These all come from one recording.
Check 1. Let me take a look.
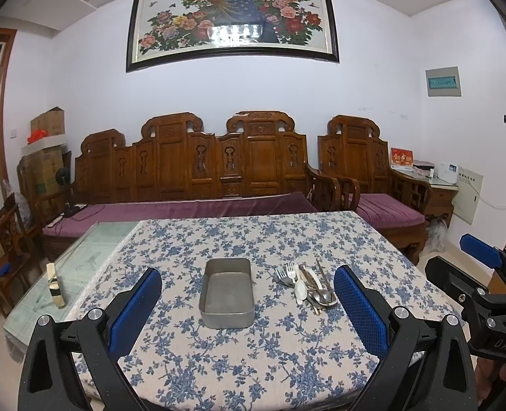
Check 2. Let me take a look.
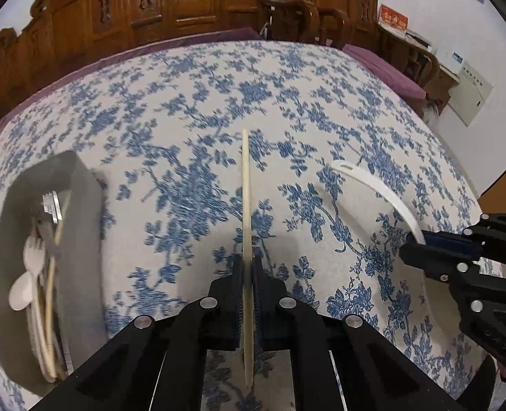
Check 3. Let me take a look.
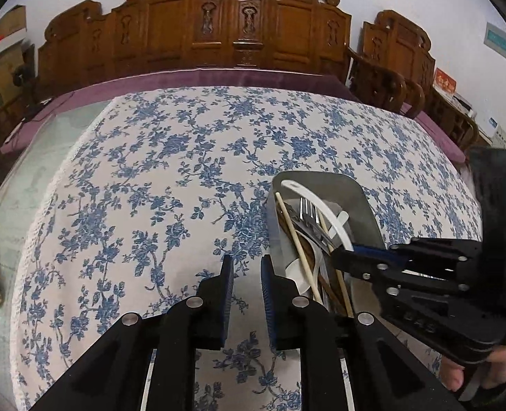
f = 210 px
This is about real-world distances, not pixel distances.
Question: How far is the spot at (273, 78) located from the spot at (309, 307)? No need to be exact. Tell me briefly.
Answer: That's roughly 1.04 m.

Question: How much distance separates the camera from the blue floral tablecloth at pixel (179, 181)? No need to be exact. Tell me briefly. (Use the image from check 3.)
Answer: 0.30 m.

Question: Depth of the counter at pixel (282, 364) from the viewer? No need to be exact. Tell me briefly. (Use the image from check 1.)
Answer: Looks like 0.32 m.

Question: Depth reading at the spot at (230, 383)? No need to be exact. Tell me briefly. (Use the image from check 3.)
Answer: Roughly 0.15 m from the viewpoint.

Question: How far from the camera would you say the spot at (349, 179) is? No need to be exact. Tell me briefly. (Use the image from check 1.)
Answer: 1.11 m, roughly.

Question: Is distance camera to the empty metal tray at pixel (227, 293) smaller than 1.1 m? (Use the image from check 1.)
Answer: Yes.

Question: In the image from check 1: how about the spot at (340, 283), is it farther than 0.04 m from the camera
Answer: Yes.

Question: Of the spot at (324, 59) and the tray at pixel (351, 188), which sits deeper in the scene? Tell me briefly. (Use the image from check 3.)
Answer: The spot at (324, 59) is further.

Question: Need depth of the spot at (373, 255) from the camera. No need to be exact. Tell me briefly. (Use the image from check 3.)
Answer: Roughly 0.14 m.

